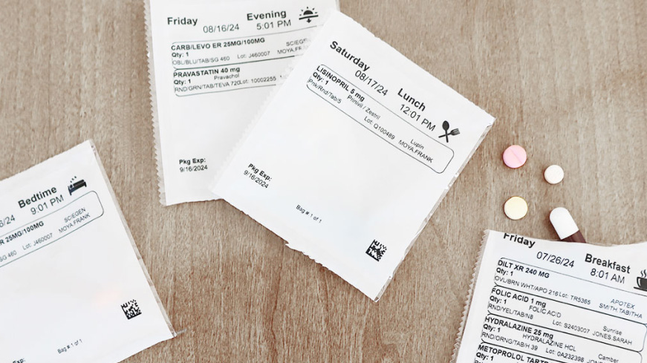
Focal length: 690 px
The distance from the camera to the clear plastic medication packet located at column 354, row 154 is 24.7 cm.
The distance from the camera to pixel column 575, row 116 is 25.3 cm.
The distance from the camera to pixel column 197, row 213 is 25.3 cm.
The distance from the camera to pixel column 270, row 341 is 25.2 cm.
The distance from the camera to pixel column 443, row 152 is 24.7 cm.
